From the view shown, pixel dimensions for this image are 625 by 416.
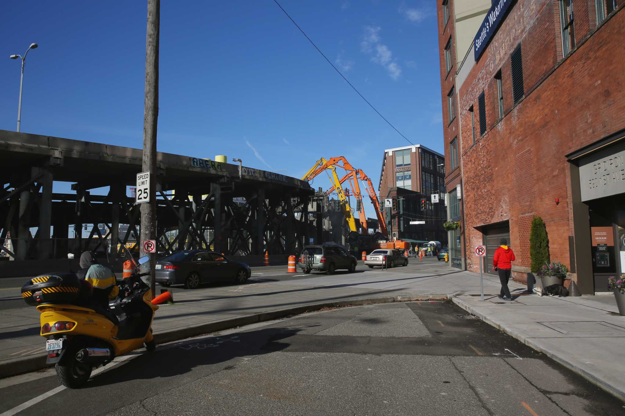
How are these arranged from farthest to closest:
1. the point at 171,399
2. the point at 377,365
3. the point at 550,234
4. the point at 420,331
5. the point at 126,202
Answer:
the point at 126,202 > the point at 550,234 > the point at 420,331 > the point at 377,365 > the point at 171,399

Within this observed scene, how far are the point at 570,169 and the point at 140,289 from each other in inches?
479

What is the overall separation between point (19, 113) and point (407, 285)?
33876 millimetres

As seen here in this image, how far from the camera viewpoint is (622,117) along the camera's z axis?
10391 mm

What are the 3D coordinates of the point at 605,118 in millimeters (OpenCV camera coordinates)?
(7221, -2215, 11078)

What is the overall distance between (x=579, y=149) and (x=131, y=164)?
95.3ft

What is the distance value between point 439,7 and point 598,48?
2548cm

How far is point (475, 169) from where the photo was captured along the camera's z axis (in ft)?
80.1

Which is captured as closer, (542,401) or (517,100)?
(542,401)

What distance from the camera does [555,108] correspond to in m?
13.7

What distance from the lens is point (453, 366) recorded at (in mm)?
5898

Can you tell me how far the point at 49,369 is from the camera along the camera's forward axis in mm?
6082

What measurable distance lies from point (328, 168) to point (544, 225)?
5131 cm

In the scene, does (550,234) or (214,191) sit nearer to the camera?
(550,234)

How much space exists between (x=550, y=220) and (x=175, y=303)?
38.6 feet

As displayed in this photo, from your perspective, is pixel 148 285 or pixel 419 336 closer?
pixel 148 285

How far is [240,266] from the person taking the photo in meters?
19.2

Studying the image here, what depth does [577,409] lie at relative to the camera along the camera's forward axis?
436 cm

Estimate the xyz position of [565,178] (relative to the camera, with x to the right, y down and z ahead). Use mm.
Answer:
(7474, -884, 13266)

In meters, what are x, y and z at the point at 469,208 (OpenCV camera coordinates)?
(9.13, 0.00, 26.14)

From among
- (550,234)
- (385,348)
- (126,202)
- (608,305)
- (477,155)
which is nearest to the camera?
(385,348)

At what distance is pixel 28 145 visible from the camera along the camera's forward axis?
27.2m

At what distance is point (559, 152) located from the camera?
44.5ft
